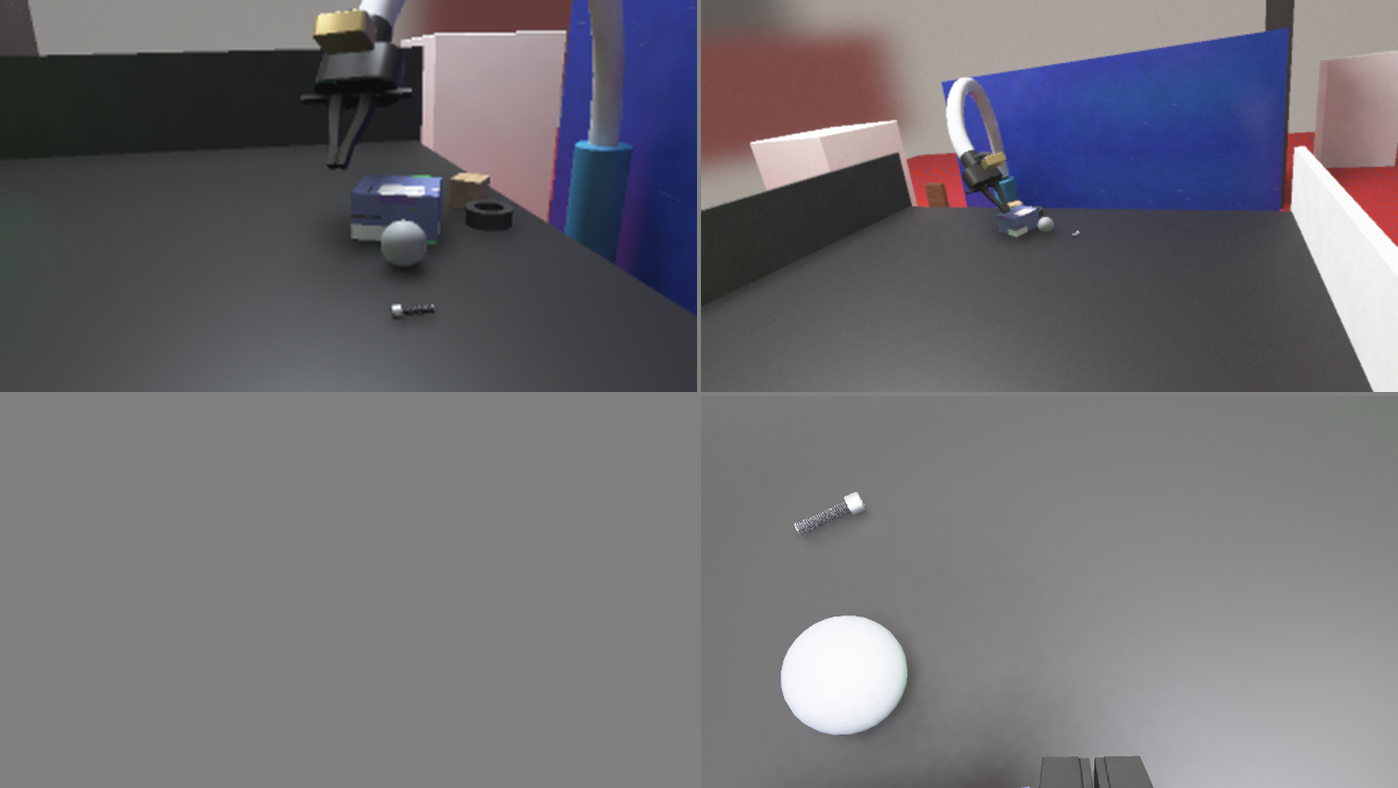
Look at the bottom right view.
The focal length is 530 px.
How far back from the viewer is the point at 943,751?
184 millimetres

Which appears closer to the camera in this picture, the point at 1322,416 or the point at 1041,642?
the point at 1041,642

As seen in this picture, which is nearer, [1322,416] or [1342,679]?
[1342,679]

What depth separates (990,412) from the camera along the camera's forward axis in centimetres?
26.5

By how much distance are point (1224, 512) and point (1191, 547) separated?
0.024 meters

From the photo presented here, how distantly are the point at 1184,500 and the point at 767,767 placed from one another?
19.4 centimetres

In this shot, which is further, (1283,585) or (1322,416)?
(1322,416)

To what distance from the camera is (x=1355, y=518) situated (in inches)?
8.75

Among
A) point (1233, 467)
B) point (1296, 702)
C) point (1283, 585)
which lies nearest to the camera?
point (1296, 702)

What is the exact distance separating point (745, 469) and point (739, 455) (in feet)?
0.036

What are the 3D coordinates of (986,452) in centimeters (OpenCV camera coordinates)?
(-3.1, -6.6, 25.1)

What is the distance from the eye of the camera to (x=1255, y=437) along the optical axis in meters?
0.247

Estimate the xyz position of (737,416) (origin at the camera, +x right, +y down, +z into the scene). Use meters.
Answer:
(-0.162, -0.091, 0.273)

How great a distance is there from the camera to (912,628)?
20.8 cm

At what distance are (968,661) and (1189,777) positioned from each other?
8.9cm

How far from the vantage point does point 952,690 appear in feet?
0.639

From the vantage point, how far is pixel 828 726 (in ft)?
0.540

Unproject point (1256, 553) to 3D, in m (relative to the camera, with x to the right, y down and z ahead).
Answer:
(0.085, -0.016, 0.217)

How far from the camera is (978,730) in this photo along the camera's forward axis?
0.614 ft

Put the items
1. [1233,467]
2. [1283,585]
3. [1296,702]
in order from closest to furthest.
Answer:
[1296,702], [1283,585], [1233,467]

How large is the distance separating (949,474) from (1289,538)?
153mm

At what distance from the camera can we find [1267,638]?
7.80 inches

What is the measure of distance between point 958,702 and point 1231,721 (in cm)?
9.8
